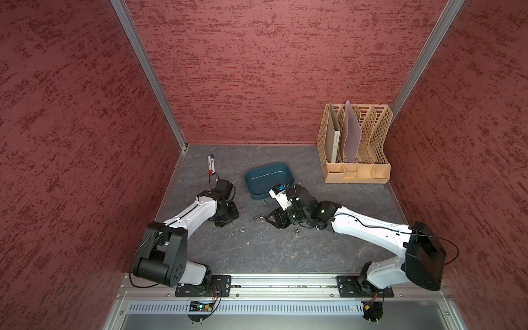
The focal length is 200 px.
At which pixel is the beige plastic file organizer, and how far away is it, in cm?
(373, 166), 102.1 cm
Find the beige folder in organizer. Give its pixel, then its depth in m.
(333, 131), 0.880 m
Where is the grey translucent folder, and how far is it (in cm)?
(351, 140), 105.0 cm
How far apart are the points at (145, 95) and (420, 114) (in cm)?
124.1
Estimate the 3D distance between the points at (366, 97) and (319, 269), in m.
0.846
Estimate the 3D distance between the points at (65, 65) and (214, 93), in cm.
53.8
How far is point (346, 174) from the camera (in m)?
1.006
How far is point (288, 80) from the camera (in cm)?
93.9
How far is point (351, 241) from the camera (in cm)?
87.6
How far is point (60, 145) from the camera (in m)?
0.532
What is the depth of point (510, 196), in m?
0.558
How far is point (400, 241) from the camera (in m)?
0.444
